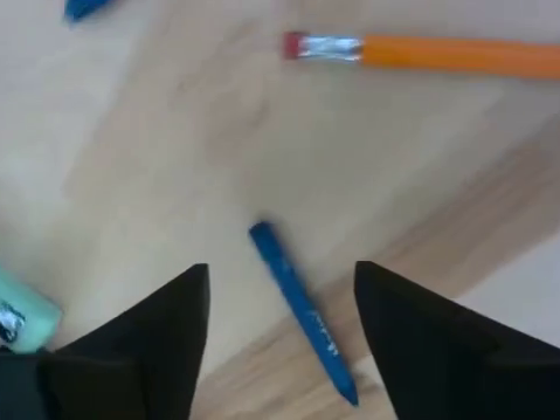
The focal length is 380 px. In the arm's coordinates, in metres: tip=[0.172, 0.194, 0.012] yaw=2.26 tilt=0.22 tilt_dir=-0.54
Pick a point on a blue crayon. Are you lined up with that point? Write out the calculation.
Blue crayon: at (303, 309)
Spot straight below the gripper: (289, 243)
Offset right in the image ≈ 0.006 m
Offset up in the image ≈ -0.026 m
Image right, in the arm's axes = (cos(yaw), sin(yaw)) = (cos(2.26), sin(2.26)) = (-0.636, 0.772)
Image up, in the arm's axes = (-sin(yaw), cos(yaw)) = (-0.772, -0.636)
Move = offset right × image right + offset up × image up = 0.006 × (-0.636, 0.772) + (-0.026) × (-0.772, -0.636) = (0.016, 0.021) m
Goal = tip + move = (0.172, 0.194) + (0.016, 0.021) = (0.188, 0.215) m
Distance to move = √(0.016² + 0.021²) = 0.026 m
Lined up (within 0.02 m)? 0.026 ≥ 0.02, so no
